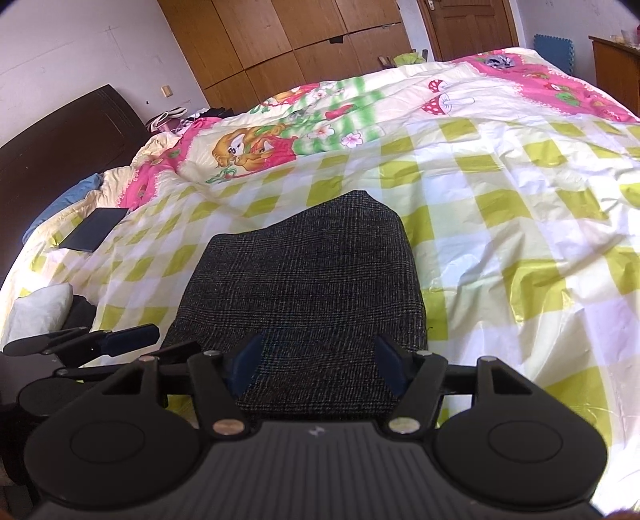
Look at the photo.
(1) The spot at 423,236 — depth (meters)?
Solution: Roughly 0.283 m.
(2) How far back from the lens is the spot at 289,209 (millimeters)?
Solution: Roughly 415 mm from the viewpoint.
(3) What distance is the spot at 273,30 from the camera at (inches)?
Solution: The depth is 64.0 in.
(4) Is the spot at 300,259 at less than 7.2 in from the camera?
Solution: no
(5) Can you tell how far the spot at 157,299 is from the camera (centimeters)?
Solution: It's roughly 36.9 cm from the lens.
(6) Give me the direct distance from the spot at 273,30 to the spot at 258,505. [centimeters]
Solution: Looks like 240.2 cm.
